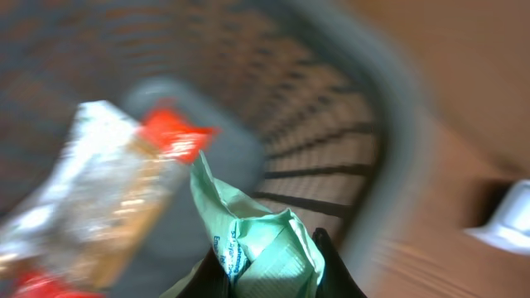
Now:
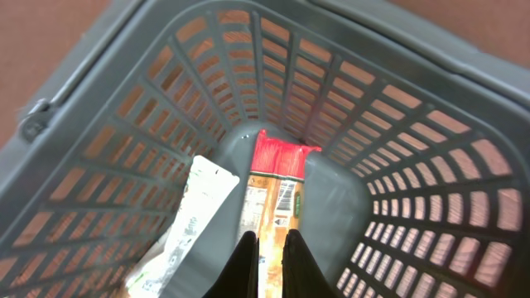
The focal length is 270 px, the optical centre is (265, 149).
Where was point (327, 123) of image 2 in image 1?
[229, 81]
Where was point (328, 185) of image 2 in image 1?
[231, 147]
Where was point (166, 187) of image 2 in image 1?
[49, 133]
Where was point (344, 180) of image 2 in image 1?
[246, 143]
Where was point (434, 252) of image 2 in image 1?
[306, 192]
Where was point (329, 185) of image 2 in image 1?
[232, 147]
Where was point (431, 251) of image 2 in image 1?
[304, 192]
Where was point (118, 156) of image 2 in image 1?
out of view
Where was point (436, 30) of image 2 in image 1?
out of view
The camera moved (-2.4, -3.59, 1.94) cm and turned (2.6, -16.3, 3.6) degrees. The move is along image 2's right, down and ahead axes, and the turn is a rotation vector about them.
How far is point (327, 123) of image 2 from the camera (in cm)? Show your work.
Match in image 1: (229, 81)
Lens distortion: small
Corrected for the turn = (229, 81) rotated by (-2.6, 16.3, -3.6) degrees = (302, 94)
Disparity in y = 94 - 123 = -29 px
Pixels from centre = 94 - 149 = -55 px
Depth = (focal length * move down - pixels from centre * move ahead) / disparity = (270 * (-3.59) - (-55) * 1.94) / (-29) = (-969.3 - (-106.7)) / (-29) = -862.6 / (-29) = 29.7 cm
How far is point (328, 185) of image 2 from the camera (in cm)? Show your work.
Match in image 1: (231, 147)
Lens distortion: small
Corrected for the turn = (231, 147) rotated by (-2.6, 16.3, -3.6) degrees = (309, 159)
Disparity in y = 159 - 185 = -26 px
Pixels from centre = 159 - 149 = 10 px
Depth = (focal length * move down - pixels from centre * move ahead) / disparity = (270 * (-3.59) - 10 * 1.94) / (-26) = (-969.3 - 19.4) / (-26) = -988.7 / (-26) = 38.0 cm
